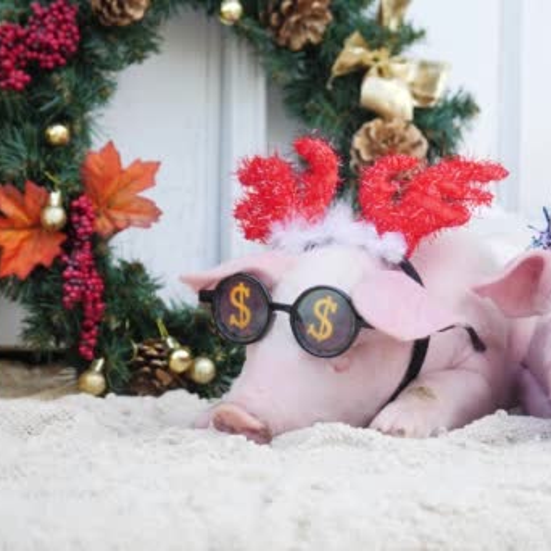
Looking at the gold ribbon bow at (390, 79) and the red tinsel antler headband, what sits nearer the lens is the red tinsel antler headband.
